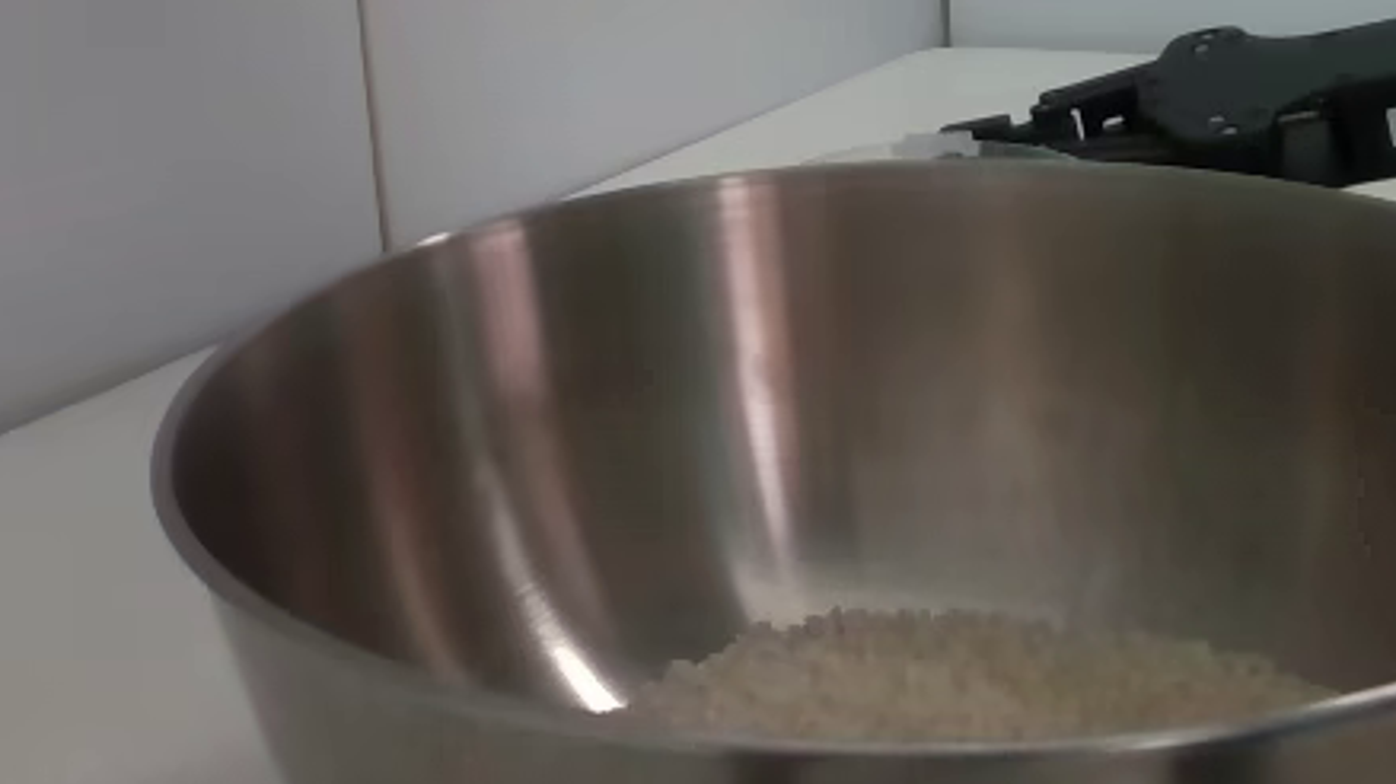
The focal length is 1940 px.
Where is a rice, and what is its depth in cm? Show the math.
Position in the image: (951, 680)
Edge pixels: (661, 680), (1298, 680)
Size in pixels = 1298 - 661 = 637 px
True size ≈ 11.1 cm
Distance from the camera = focal length · true size / size in pixels = 1940 · 11.1 / 637 = 33.8 cm
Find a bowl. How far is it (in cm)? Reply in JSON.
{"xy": [916, 384], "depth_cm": 38.3}
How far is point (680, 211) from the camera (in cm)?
38.6
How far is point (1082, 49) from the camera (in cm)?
91.4
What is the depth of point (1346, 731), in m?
0.187
